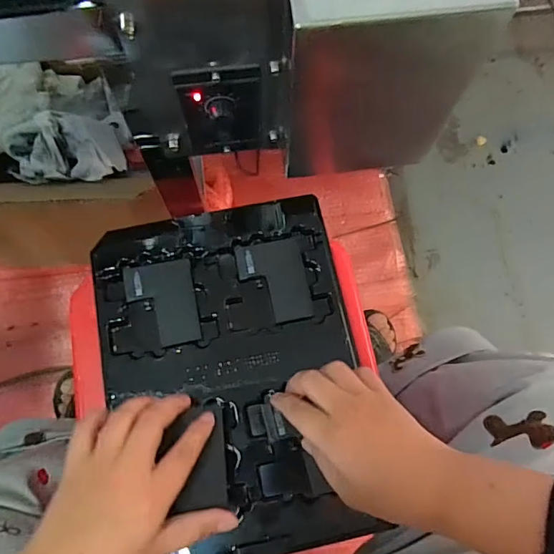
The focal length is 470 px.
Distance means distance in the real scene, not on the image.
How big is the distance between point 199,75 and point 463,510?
1.059 feet

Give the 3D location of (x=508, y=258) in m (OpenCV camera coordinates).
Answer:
(0.515, -0.041, 1.048)

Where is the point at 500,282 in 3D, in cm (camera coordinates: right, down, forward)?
(49.0, 1.2, 103.3)

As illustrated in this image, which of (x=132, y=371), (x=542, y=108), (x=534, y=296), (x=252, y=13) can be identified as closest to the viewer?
(x=252, y=13)

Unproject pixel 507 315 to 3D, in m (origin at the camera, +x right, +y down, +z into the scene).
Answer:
(0.495, 0.082, 1.011)

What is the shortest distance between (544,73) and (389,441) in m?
1.206

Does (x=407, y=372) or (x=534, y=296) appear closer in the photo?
(x=407, y=372)

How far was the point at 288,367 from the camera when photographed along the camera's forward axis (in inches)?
15.65

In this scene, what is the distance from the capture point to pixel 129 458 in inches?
11.85

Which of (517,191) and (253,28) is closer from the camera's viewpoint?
(253,28)

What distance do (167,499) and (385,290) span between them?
768 millimetres

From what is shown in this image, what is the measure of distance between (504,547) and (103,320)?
1.117 feet

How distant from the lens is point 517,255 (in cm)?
105.3

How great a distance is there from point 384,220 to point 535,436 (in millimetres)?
684

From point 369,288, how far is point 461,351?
38.3 centimetres

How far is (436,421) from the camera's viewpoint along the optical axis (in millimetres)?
521

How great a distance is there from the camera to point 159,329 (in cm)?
41.8

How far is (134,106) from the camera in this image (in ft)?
1.149

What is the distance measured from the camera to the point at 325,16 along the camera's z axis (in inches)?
9.73

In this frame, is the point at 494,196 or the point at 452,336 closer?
the point at 452,336

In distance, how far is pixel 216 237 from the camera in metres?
0.438

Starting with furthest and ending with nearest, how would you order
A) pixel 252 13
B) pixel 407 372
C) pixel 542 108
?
pixel 542 108 > pixel 407 372 > pixel 252 13

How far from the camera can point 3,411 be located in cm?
90.3
